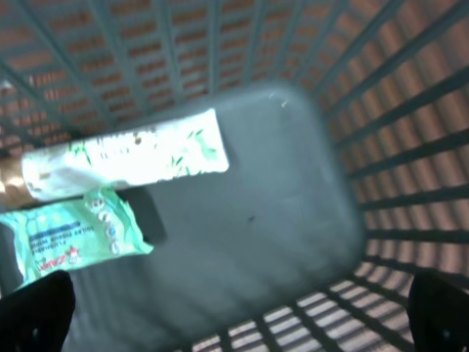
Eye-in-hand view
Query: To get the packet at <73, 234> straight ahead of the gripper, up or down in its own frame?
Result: down
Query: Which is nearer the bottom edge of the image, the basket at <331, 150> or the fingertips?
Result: the fingertips
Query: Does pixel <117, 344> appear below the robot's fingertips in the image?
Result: yes
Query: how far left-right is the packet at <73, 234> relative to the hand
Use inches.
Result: left by 5.9 in
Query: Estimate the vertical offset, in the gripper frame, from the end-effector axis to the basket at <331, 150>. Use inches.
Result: down by 2.1 in
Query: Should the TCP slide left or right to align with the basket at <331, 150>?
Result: right
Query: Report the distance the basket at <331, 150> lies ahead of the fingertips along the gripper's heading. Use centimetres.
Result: about 25.5 cm
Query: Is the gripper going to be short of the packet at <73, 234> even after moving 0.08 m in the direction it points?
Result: yes
